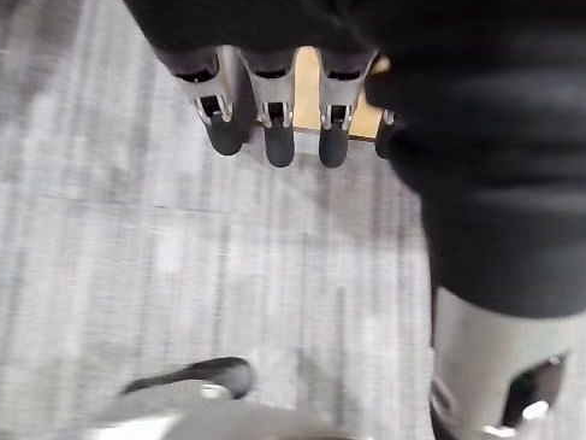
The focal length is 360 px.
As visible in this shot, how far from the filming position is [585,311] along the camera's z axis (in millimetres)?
62

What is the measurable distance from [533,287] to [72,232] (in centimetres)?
65.8

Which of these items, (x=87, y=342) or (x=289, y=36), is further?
(x=87, y=342)

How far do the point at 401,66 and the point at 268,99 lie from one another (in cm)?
9.8

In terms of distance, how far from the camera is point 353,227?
653 millimetres

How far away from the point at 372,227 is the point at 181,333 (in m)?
0.373

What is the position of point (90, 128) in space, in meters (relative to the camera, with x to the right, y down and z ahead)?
(-0.324, -0.145, 0.627)

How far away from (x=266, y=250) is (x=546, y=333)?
22.51 inches

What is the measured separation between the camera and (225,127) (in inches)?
6.91

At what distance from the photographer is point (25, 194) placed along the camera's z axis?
23.45 inches

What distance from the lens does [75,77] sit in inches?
25.10

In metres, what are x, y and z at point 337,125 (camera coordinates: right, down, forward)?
(0.020, -0.041, 0.165)

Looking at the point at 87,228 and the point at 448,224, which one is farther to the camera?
the point at 87,228

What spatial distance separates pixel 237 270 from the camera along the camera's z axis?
61.5 centimetres

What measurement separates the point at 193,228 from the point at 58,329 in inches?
9.74

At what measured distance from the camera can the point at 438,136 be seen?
0.060 meters

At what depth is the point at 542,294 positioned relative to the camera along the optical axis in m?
0.060

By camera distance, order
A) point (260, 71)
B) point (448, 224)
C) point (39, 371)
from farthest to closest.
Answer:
1. point (39, 371)
2. point (260, 71)
3. point (448, 224)

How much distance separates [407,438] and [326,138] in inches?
24.45

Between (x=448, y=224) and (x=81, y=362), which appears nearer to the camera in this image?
(x=448, y=224)

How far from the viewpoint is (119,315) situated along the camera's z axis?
0.580 meters

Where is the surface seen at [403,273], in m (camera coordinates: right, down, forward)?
(0.204, 0.098, 0.651)

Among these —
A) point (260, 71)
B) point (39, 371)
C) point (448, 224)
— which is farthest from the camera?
point (39, 371)
